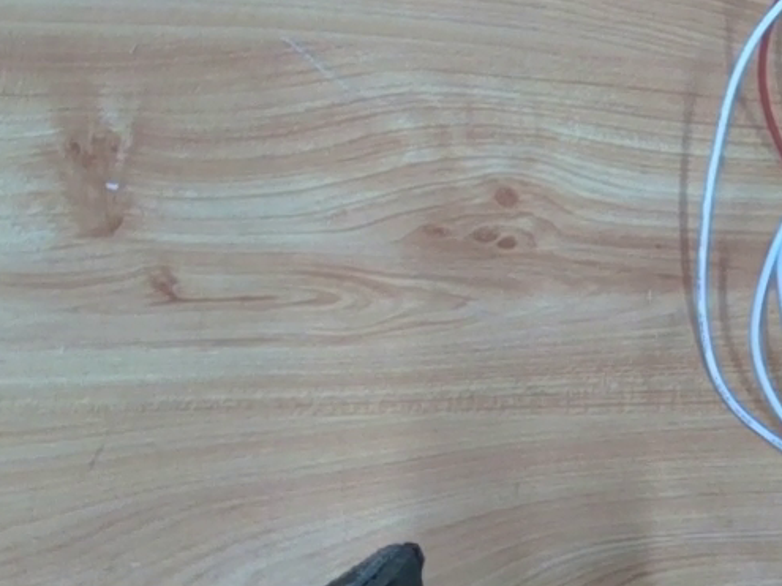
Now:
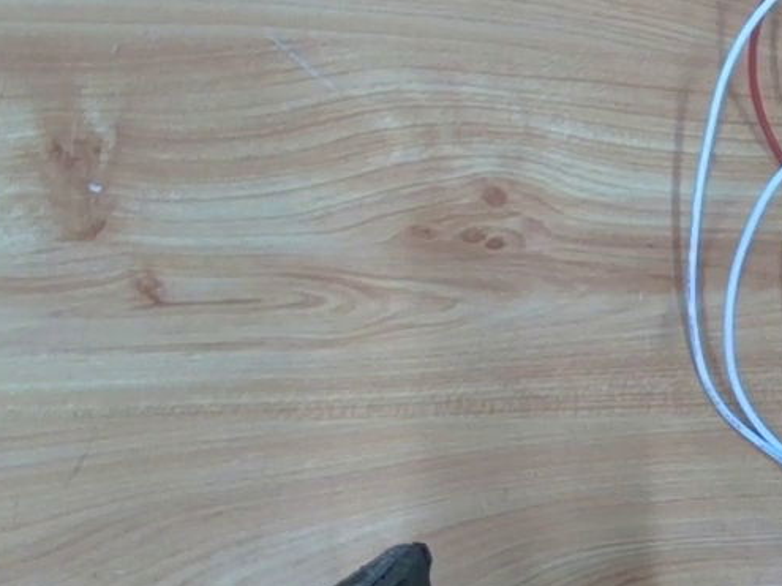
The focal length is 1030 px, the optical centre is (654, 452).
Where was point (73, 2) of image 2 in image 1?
[91, 3]
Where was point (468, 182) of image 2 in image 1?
[480, 182]
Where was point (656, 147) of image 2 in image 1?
[664, 150]
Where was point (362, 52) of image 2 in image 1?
[376, 55]
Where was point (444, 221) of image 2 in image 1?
[457, 221]
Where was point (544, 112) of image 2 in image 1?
[554, 115]
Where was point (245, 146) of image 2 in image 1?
[260, 145]
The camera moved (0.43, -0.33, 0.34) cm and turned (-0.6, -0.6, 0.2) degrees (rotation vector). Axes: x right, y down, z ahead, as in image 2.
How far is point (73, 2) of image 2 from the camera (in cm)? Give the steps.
Same point in image 1: (91, 3)
Lens distortion: small
With the camera's turn undone = (91, 3) rotated by (0.6, 0.6, -0.2) degrees = (101, -5)
Shift in x = 101 - 73 = 28 px
Pixels from centre = 101 - 654 = -553 px
Depth = (focal length × move right - pixels from centre × move ahead) / shift = (1030 × 0.43 - (-553) × 0.34) / 28 = (442.9 - (-188.02)) / 28 = 630.92 / 28 = 22.5 cm
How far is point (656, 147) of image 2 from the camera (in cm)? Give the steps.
Same point in image 1: (664, 150)
Lens distortion: small
With the camera's turn undone = (664, 150) rotated by (0.6, 0.6, -0.2) degrees = (674, 138)
Shift in x = 674 - 656 = 18 px
Pixels from centre = 674 - 654 = 20 px
Depth = (focal length × move right - pixels from centre × move ahead) / shift = (1030 × 0.43 - 20 × 0.34) / 18 = (442.9 - 6.8) / 18 = 436.1 / 18 = 24.2 cm
